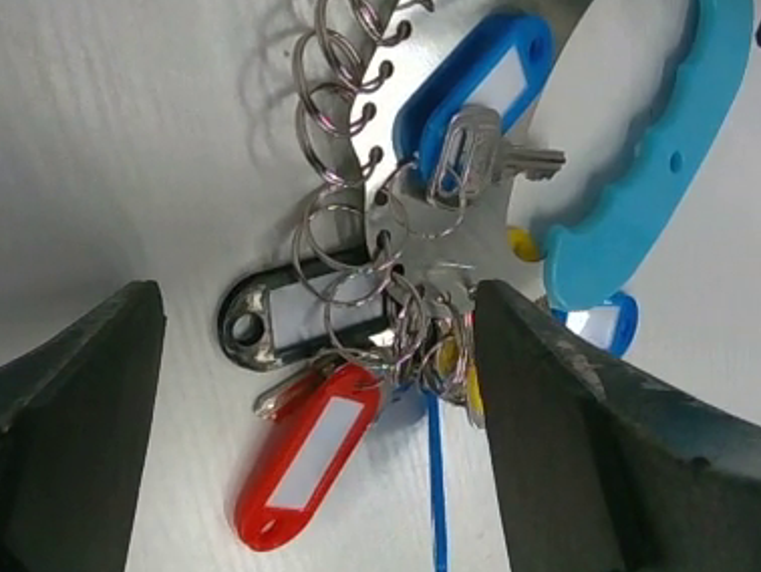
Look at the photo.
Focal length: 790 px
Prompt: If a tool must reach the silver key at (478,158) from the side facing the red tag at (307,450), is that right or left, from the camera's view?
Response: Left

Prompt: Would the red tag at (307,450) have a smaller row number than the silver key at (478,158) in an image array where row 0 is the top?
Response: No

Prompt: To push the red tag at (307,450) away from the silver key at (478,158), which side of the red tag at (307,450) does my hand go on, right or left, from the camera's view?
Response: Right

